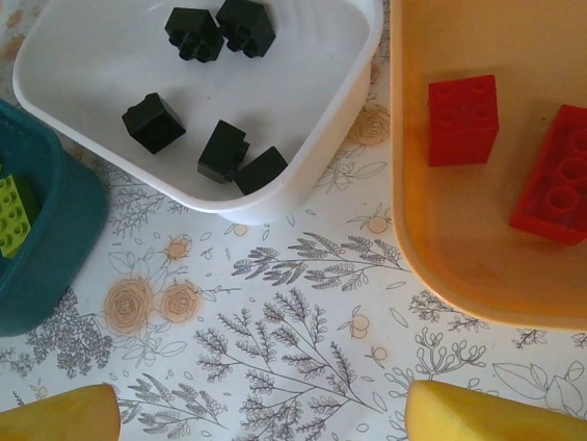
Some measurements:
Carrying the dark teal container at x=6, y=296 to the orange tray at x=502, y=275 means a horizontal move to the right in the frame.
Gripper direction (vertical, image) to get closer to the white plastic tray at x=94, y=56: up.
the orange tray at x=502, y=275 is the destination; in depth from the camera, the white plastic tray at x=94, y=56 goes closer
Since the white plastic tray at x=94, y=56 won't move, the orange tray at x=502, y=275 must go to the left in the image to meet it.
